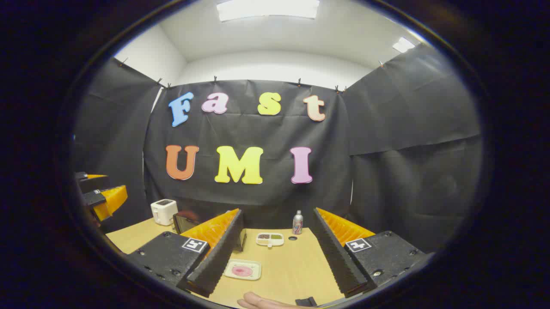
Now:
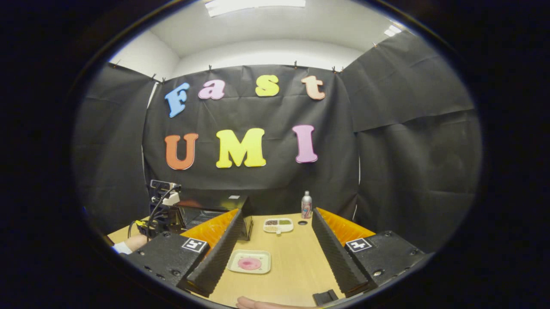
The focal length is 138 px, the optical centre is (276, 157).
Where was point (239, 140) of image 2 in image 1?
[239, 158]
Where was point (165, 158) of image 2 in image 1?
[165, 167]
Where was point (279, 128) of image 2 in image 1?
[278, 149]
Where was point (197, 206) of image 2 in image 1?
[194, 217]
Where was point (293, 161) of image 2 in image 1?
[289, 181]
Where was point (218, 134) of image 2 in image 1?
[218, 149]
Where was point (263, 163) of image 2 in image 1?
[259, 181]
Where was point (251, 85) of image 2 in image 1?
[253, 101]
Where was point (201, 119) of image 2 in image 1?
[203, 133]
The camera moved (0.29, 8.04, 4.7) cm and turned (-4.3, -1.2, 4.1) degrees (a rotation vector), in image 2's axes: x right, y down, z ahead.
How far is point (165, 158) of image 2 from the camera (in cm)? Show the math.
Same point in image 1: (165, 167)
Lens distortion: too large to triangulate
Estimated depth ≈ 82.7 cm
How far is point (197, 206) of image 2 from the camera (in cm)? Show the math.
Same point in image 1: (194, 217)
Lens distortion: too large to triangulate
Estimated depth ≈ 50.2 cm
